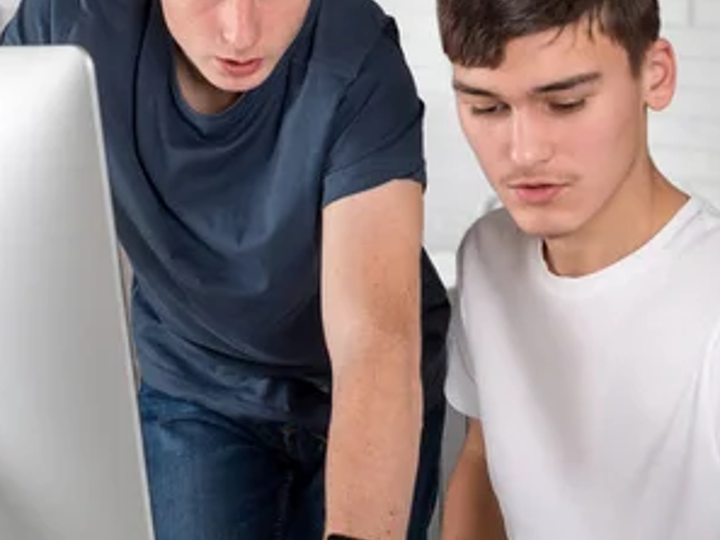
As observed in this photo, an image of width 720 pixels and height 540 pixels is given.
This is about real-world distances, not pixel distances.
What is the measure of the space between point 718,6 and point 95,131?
287 centimetres

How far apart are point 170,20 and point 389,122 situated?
195 mm

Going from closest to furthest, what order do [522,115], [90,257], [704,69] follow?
[90,257] → [522,115] → [704,69]

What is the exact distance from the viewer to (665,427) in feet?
4.48

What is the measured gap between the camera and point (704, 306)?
4.37 feet

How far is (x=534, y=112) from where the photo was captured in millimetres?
1326

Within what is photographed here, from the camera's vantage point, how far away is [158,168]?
5.31 ft

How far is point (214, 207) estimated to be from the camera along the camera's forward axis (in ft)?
5.34

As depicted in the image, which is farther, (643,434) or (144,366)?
(144,366)

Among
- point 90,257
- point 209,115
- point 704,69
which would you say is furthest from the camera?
point 704,69

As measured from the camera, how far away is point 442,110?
4.17 metres

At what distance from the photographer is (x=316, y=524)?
1.83 meters

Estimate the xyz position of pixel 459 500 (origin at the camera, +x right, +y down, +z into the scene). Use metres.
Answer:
(0.08, 0.18, 1.52)

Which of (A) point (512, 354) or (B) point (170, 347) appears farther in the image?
(B) point (170, 347)

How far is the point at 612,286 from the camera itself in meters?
1.39

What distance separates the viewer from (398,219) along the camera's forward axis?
1.49m

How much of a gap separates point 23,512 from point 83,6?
62 centimetres

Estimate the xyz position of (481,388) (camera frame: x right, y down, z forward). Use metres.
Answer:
(0.09, 0.09, 1.48)

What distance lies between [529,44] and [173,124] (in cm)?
39

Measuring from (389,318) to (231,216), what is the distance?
249 mm

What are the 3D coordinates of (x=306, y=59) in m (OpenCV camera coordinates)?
(-0.04, -0.17, 1.56)

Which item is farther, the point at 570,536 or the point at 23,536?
the point at 570,536

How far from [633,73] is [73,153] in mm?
503
